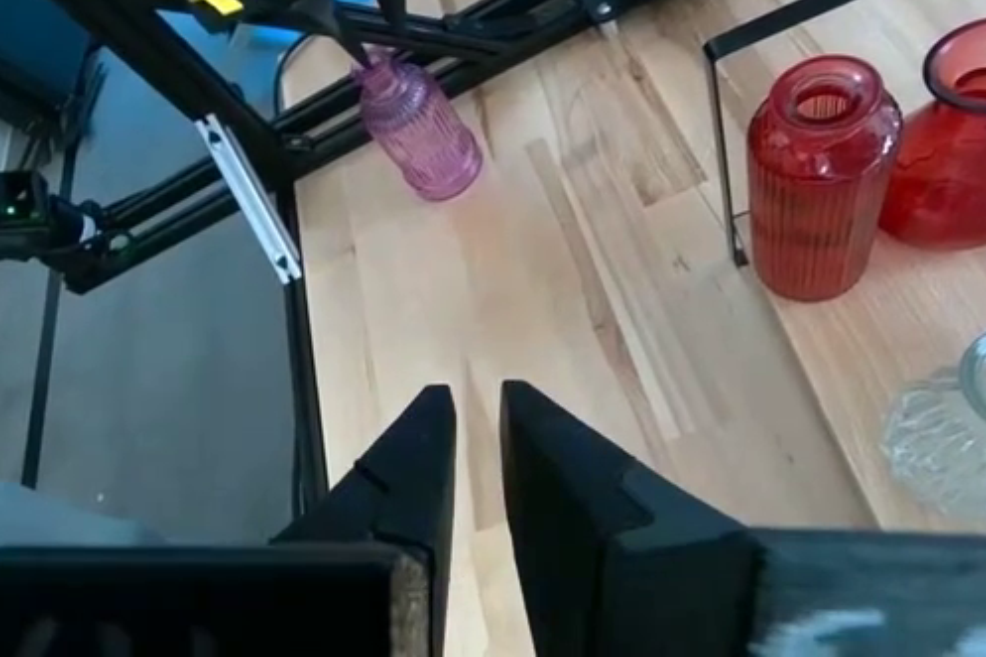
After a left-right flip of the image, is the red vase seen at (x=963, y=181) to the right or left of the pink vase seen at (x=415, y=128)?

left

Wedging a spacer between the pink vase seen at (x=415, y=128) and the red vase seen at (x=963, y=181), should it be placed just left or right of the red vase seen at (x=963, y=181) in the image?

left

If the camera's view of one object were obstructed by the other after lining them up, which would be getting obstructed, the pink vase seen at (x=415, y=128) or the red vase seen at (x=963, y=181)?

the pink vase

Subtracting the camera distance of the pink vase seen at (x=415, y=128) from that of the red vase seen at (x=963, y=181), is the result positive or negative?

negative

